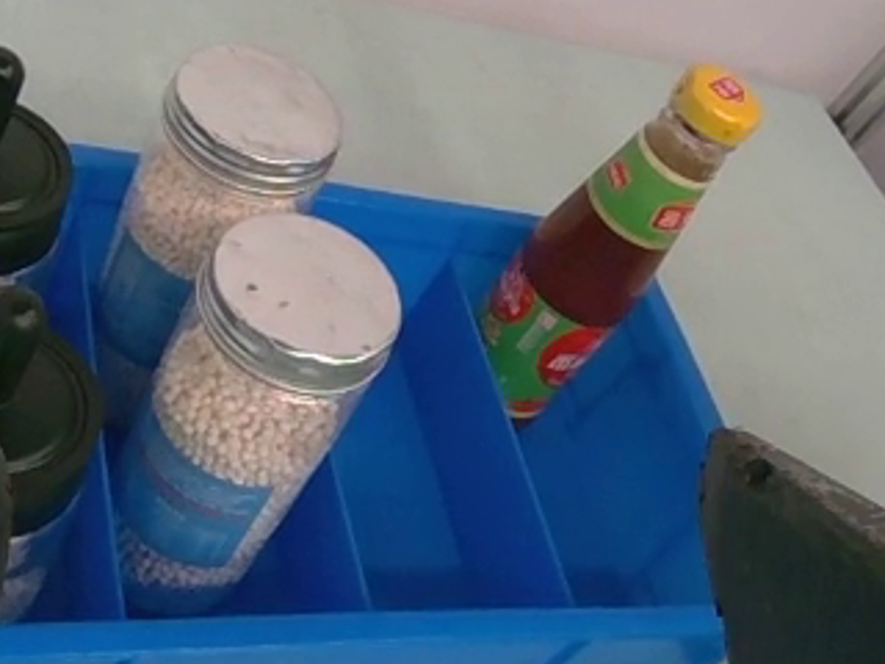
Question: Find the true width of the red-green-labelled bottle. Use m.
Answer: approx. 0.045 m

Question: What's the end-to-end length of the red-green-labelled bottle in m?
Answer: approx. 0.158 m

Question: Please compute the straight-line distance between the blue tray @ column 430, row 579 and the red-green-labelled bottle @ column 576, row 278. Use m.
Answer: approx. 0.135 m

